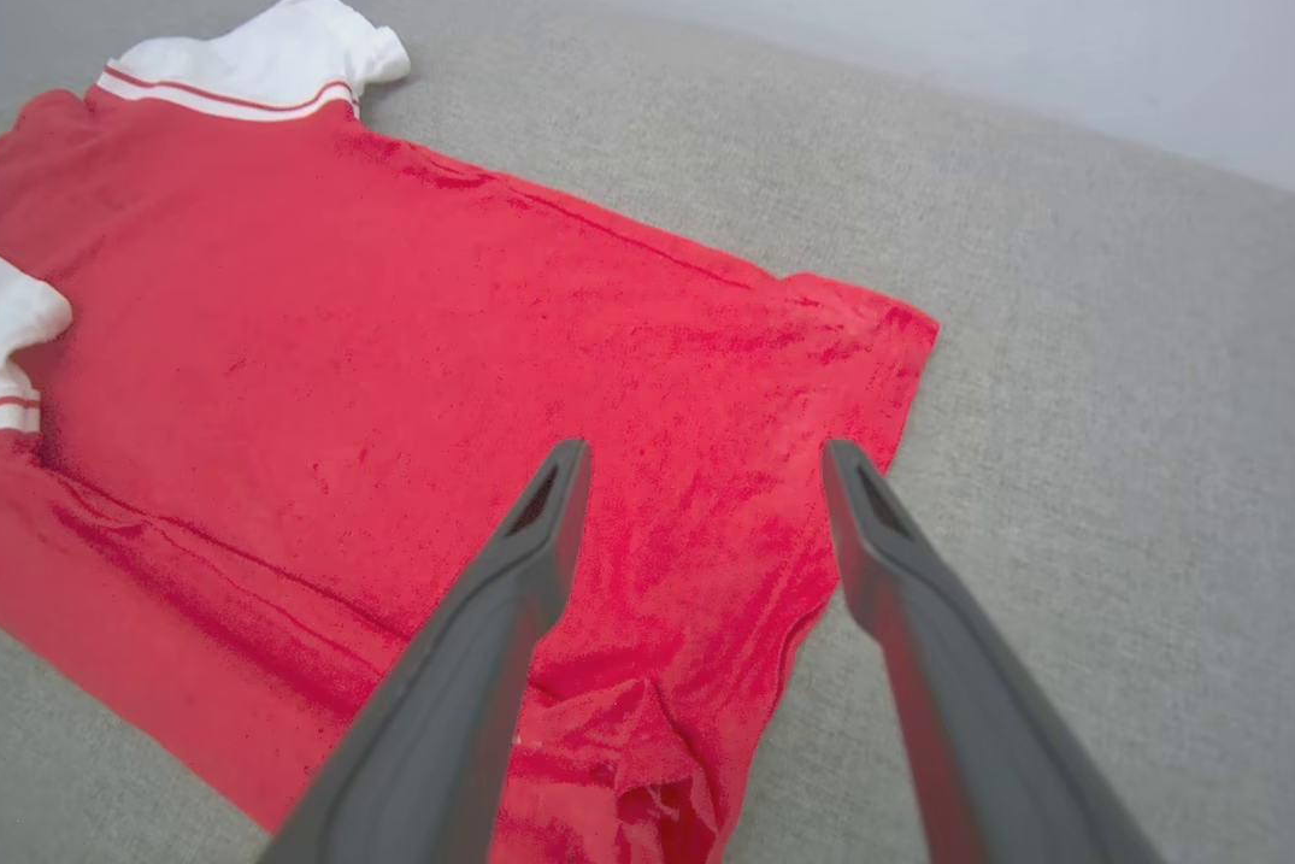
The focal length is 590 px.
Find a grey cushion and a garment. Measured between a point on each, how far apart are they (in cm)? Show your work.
Grey cushion: pixel (1184, 468), depth ≈ 21.3 cm
Garment: pixel (370, 317), depth ≈ 23.6 cm
Offset across the image ≈ 31.7 cm
Depth offset = 23.6 − 21.3 = 2.3 cm
Total distance = √(offset across the image² + depth offset²) = √(31.7² + 2.3²) = 31.8 cm
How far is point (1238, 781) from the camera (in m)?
0.169
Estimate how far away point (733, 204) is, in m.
0.267
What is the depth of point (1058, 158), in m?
0.296
